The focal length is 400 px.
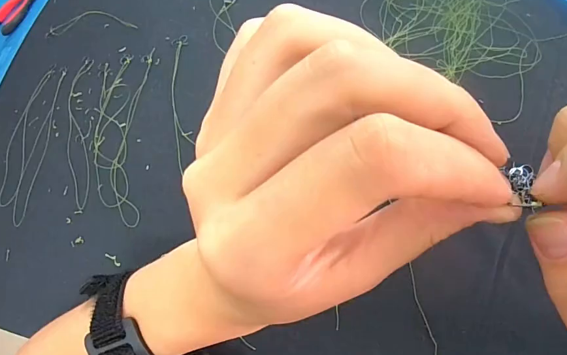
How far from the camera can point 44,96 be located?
1.093ft

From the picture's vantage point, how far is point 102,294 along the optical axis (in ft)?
0.594

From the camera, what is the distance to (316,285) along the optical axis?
0.359 ft

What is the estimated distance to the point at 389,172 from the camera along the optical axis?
71 millimetres

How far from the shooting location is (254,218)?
0.081 meters

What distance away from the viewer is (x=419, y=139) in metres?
0.073

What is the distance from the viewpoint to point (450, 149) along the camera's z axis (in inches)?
3.01

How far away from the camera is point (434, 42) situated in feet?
0.857
